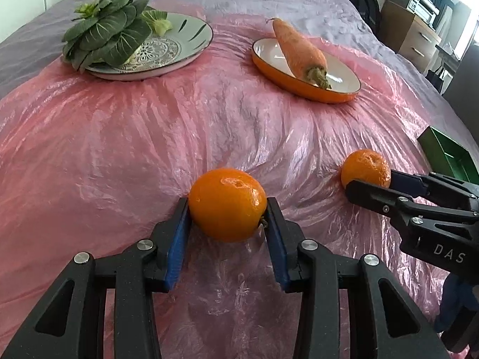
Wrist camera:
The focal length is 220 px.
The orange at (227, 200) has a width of 3.8cm.
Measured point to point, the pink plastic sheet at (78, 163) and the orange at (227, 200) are 9.9cm apart.
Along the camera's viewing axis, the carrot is 23.7cm out.
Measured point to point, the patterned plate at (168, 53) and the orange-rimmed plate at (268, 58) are 13.5cm apart.
